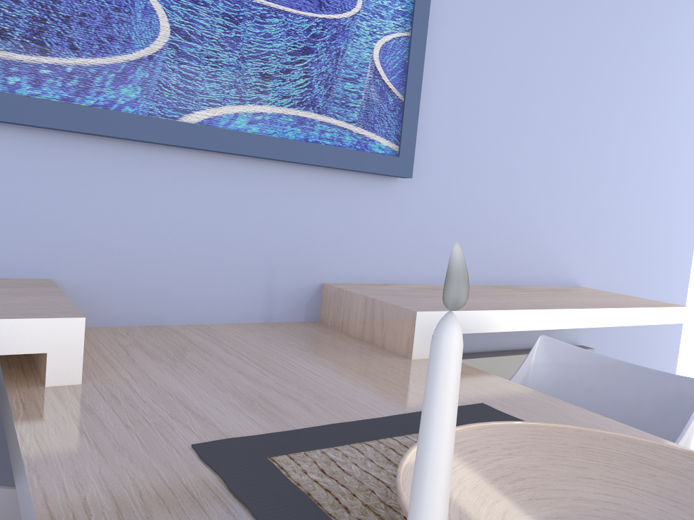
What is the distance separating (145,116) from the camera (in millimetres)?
1456

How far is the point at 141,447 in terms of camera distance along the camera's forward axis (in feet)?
2.76

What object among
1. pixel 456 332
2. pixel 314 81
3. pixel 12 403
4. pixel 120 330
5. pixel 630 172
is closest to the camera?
pixel 456 332

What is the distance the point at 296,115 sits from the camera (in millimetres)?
1676

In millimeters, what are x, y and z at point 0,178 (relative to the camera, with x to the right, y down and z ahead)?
(-790, -186, 1370)

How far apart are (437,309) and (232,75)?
81cm

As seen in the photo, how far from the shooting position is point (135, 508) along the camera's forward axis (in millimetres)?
679

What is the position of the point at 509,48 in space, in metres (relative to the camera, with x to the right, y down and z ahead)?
(0.59, -0.77, 2.18)

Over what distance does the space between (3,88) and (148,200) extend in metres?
0.41

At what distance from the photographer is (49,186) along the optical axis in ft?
4.68

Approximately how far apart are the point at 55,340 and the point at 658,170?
2681mm

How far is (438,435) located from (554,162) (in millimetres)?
2277

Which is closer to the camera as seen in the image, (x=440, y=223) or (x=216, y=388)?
(x=216, y=388)

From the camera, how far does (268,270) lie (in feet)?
5.79

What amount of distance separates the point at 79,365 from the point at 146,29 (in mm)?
822

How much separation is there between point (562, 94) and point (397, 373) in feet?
5.06

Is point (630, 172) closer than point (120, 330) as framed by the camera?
No

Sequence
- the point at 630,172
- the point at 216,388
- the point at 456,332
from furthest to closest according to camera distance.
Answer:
the point at 630,172
the point at 216,388
the point at 456,332

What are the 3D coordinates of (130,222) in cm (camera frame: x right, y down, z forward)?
(-55, -10, 154)

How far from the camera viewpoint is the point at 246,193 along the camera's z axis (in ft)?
5.57

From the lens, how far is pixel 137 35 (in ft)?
4.68

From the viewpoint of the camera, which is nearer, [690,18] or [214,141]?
[214,141]

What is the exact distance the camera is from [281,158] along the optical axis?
166 cm
